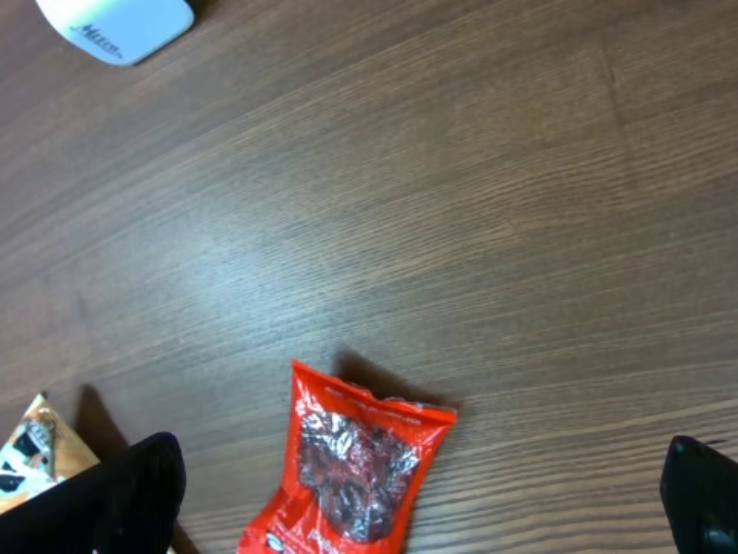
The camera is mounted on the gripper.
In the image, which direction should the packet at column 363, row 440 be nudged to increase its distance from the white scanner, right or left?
Right

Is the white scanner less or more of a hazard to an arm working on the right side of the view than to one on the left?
Less

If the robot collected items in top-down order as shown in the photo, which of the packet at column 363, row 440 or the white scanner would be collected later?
The packet

